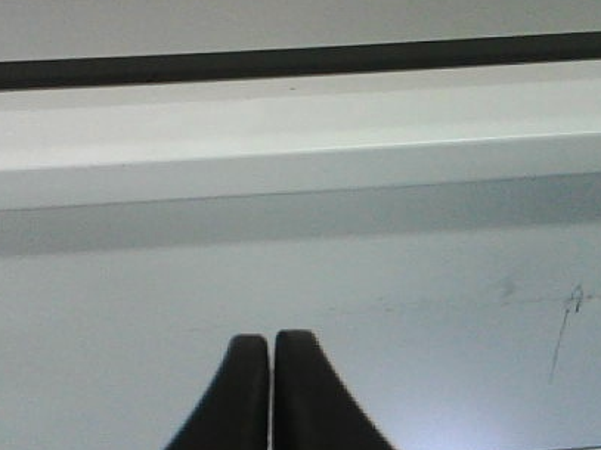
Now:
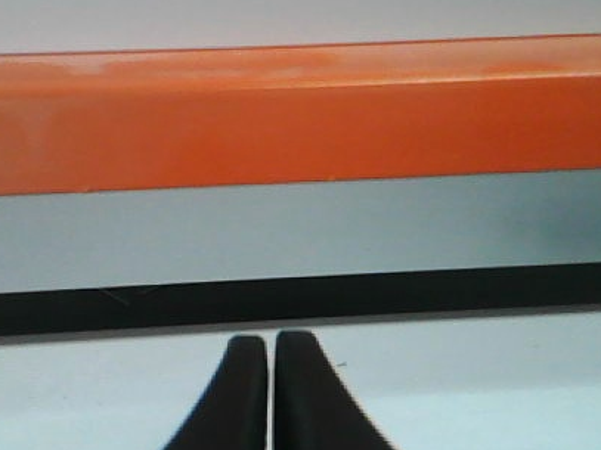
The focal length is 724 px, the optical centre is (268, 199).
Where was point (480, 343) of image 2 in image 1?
[387, 75]
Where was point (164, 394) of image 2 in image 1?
[212, 95]
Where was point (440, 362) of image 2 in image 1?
[363, 82]
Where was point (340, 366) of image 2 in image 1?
[308, 85]
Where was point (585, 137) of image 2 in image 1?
out of view
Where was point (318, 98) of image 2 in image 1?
out of view
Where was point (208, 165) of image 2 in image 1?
out of view
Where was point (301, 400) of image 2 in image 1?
on the gripper
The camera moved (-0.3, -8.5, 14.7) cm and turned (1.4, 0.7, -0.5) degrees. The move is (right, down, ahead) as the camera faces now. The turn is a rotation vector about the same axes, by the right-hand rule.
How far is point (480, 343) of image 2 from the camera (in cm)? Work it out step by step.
In image 1: (387, 75)
Lens distortion: small
Corrected for the turn = (387, 75) rotated by (-1.4, -0.7, 0.5) degrees = (378, 94)
Disparity in y = 94 - 343 = -249 px
Pixels from centre = 94 - 199 = -105 px
Depth = (focal length * move down - pixels from centre * move ahead) / disparity = (724 * (-8.5) - (-105) * 14.7) / (-249) = (-6154 - (-1543.5)) / (-249) = -4610.5 / (-249) = 18.5 cm
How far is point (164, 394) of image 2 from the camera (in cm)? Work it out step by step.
In image 1: (212, 95)
Lens distortion: small
Corrected for the turn = (212, 95) rotated by (-1.4, -0.7, 0.5) degrees = (204, 112)
Disparity in y = 112 - 394 = -282 px
Pixels from centre = 112 - 199 = -87 px
Depth = (focal length * move down - pixels from centre * move ahead) / disparity = (724 * (-8.5) - (-87) * 14.7) / (-282) = (-6154 - (-1278.9)) / (-282) = -4875.1 / (-282) = 17.3 cm
